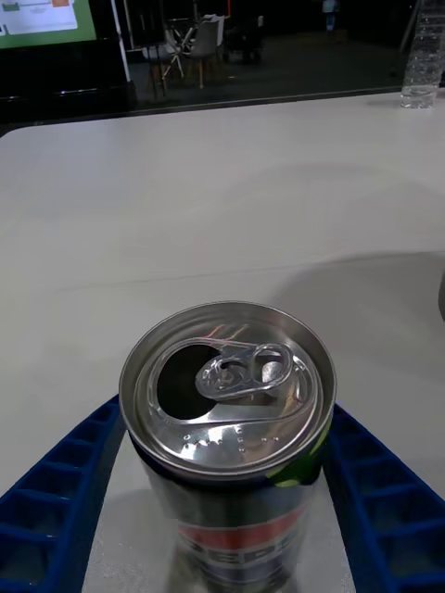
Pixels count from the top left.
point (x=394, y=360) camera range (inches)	8.5
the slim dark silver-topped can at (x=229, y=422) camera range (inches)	3.3
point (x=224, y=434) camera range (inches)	3.2
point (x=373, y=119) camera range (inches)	24.1
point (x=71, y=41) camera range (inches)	130.5
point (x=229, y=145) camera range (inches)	22.0
